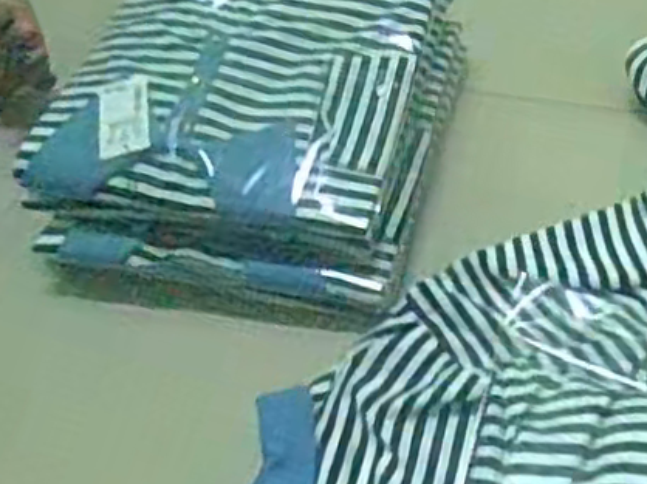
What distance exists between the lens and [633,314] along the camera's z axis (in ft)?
2.079

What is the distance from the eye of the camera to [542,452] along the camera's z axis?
1.876 feet

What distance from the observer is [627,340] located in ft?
2.041

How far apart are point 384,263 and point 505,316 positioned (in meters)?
0.093

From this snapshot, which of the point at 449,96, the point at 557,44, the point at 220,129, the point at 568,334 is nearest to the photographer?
the point at 568,334

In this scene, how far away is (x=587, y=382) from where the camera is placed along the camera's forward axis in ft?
1.974

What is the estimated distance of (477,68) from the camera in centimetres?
84.7

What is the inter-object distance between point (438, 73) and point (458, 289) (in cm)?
19.0

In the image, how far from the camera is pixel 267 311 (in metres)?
0.723

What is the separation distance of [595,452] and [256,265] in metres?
0.277

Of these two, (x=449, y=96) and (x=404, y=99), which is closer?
(x=404, y=99)

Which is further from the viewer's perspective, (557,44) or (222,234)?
(557,44)

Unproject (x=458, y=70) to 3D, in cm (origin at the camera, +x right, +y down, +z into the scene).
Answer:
(11.4, -14.6, 79.1)

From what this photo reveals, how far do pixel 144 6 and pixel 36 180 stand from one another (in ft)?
0.536

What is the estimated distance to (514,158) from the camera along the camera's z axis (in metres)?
0.825

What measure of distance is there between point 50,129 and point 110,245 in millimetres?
97

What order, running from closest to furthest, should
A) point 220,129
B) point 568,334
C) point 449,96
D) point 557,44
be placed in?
point 568,334 < point 220,129 < point 449,96 < point 557,44

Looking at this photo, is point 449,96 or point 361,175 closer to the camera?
point 361,175

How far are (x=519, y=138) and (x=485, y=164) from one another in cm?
4.0

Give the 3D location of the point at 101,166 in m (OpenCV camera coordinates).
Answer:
(-0.157, -0.057, 0.716)

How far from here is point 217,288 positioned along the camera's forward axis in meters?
0.725

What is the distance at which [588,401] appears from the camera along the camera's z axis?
0.587 m

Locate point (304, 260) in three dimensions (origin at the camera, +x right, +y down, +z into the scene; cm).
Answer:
(-1.2, 1.2, 69.7)
